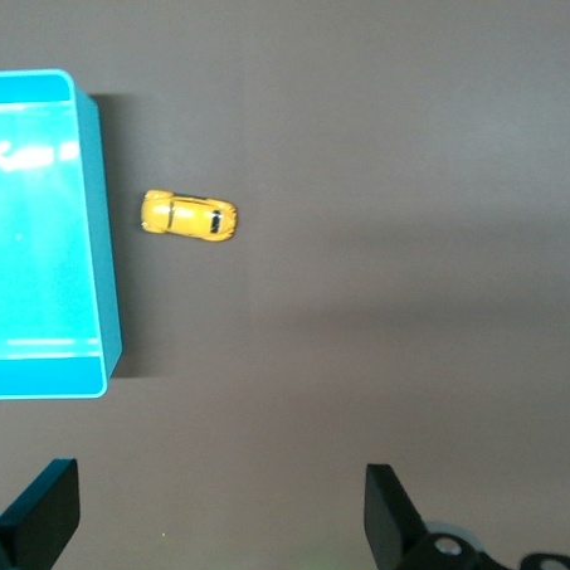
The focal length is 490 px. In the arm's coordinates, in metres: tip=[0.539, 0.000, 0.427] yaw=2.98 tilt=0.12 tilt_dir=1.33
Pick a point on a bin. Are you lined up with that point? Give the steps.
Bin: at (106, 228)
Where the gripper would land: (247, 285)
Error right in the picture ≈ -0.157 m
Error up in the picture ≈ 0.073 m
Picture right, in the arm's axes = (cos(yaw), sin(yaw)) = (cos(2.98), sin(2.98)) = (-0.987, 0.161)
Picture up, in the arm's axes = (-sin(yaw), cos(yaw)) = (-0.161, -0.987)
Move = error right × picture right + error up × picture up = -0.157 × (-0.987, 0.161) + 0.073 × (-0.161, -0.987) = (0.143, -0.097) m
Target = tip + move = (0.539, 0.000) + (0.143, -0.097) = (0.682, -0.097) m
Length of the move = √(0.143² + (-0.097)²) = 0.173 m
Lined up (within 0.02 m)? 0.173 ≥ 0.02, so no
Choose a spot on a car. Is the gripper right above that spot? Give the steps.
Car: at (189, 217)
Where the gripper would land: (247, 285)
Error right in the picture ≈ -0.061 m
Error up in the picture ≈ 0.083 m
Picture right, in the arm's axes = (cos(yaw), sin(yaw)) = (cos(2.98), sin(2.98)) = (-0.987, 0.161)
Picture up, in the arm's axes = (-sin(yaw), cos(yaw)) = (-0.161, -0.987)
Move = error right × picture right + error up × picture up = -0.061 × (-0.987, 0.161) + 0.083 × (-0.161, -0.987) = (0.047, -0.092) m
Target = tip + move = (0.539, 0.000) + (0.047, -0.092) = (0.586, -0.092) m
Length of the move = √(0.047² + (-0.092)²) = 0.103 m
Lined up (within 0.02 m)? 0.103 ≥ 0.02, so no
